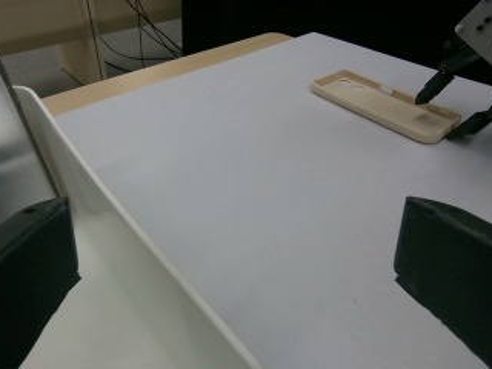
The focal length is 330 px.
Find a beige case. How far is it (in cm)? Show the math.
Location: (423, 122)
Edge pixels: (317, 80), (449, 131)
Span in the image = sqrt((449 - 317)^2 + (131 - 80)^2) = 142 px
True span ≈ 17.0 cm
Depth = focal length * true span / span in the image = 330 * 17.0 / 142 = 39.5 cm
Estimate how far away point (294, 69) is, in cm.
50.0
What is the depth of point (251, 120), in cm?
39.4
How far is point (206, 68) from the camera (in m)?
0.50
